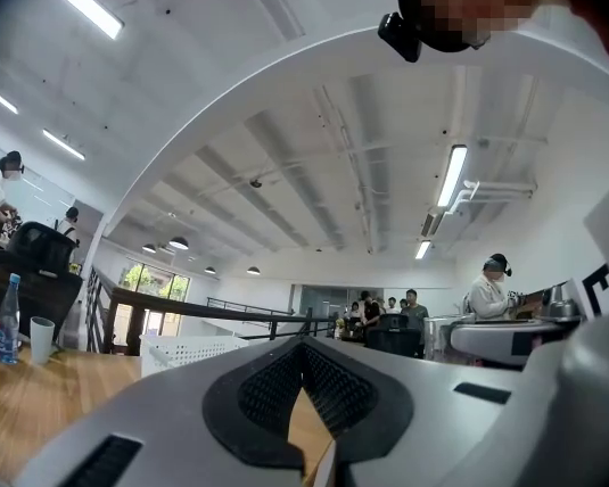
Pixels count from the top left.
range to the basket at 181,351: 36 centimeters
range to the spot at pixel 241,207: 467 centimeters
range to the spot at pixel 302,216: 487 centimeters
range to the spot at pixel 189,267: 581 centimeters
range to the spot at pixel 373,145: 214 centimeters
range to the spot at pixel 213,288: 640 centimeters
